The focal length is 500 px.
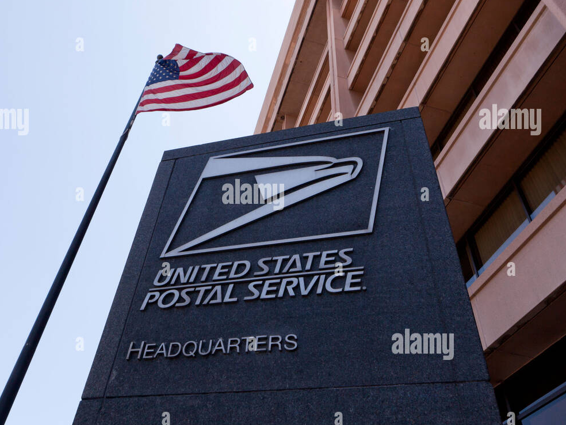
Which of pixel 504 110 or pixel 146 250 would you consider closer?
pixel 146 250

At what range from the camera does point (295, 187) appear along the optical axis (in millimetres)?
5909

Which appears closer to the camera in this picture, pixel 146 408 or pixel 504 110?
pixel 146 408

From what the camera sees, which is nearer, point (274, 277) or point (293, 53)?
point (274, 277)

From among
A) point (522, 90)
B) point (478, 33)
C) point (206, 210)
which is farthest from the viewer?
point (478, 33)

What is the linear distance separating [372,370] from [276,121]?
2321cm

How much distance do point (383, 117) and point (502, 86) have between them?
16.4ft

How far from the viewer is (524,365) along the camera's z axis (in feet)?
30.8

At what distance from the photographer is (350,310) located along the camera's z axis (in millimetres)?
4529

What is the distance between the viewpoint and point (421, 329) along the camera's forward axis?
421 centimetres

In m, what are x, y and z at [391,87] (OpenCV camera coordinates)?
(3.20, -3.71, 15.12)

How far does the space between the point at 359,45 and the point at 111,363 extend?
1714cm

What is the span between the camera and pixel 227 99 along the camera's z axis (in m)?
9.53

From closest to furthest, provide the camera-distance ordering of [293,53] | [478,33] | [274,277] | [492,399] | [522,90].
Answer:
[492,399] < [274,277] < [522,90] < [478,33] < [293,53]

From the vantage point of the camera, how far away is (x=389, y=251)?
488 centimetres

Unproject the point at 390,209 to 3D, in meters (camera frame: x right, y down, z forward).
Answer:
(1.11, -0.02, 5.26)

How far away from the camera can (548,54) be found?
29.2 feet

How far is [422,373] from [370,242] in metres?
1.47

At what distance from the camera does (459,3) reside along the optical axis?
39.7 ft

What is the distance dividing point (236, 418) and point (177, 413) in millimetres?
536

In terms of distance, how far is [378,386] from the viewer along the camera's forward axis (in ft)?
12.9

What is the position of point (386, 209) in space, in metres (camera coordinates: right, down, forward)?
(1.08, -0.03, 5.28)

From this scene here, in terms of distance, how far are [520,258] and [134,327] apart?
676cm
